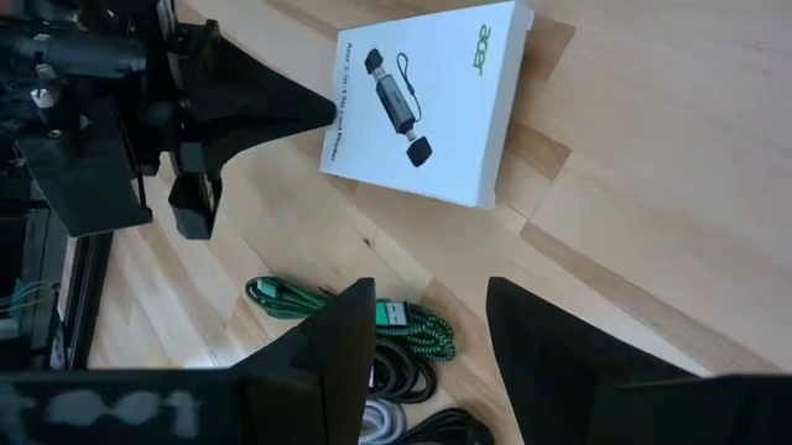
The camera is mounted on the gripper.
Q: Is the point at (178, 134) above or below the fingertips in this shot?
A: In the shot, the point at (178, 134) is above the fingertips.
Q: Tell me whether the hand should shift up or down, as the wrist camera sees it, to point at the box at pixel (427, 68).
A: Up, in its own frame.
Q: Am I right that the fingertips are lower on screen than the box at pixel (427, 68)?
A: Yes.
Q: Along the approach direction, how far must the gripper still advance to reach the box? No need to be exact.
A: 109 mm in the pointing direction.
